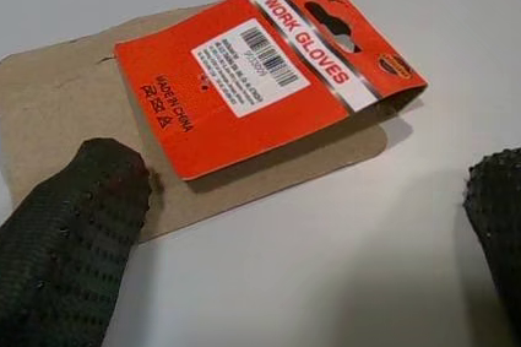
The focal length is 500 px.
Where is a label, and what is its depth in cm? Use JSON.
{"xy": [244, 64], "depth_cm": 11.6}
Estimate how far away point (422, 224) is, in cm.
10.4
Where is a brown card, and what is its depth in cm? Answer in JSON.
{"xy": [59, 95], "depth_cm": 12.2}
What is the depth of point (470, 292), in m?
0.095
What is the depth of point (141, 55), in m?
0.124
